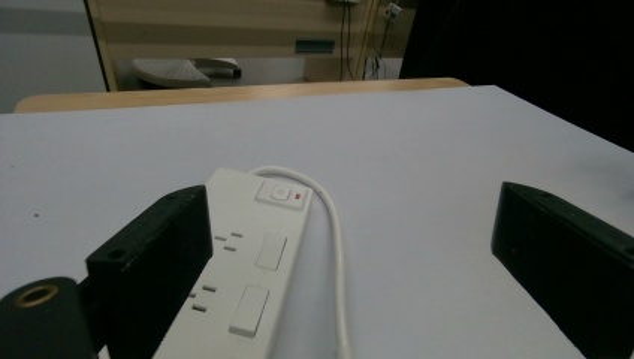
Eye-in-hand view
The surface at (199,29) — depth in m? Number only.
1.359
Report the depth value at the surface at (585,201). I need it in m. Number only.
0.375
Find the distance between the surface at (226,72) and the surface at (296,72). I need it in m. Number only.
0.478
How far off is the surface at (226,72) from whoever took this picture in m? Number only.
2.152
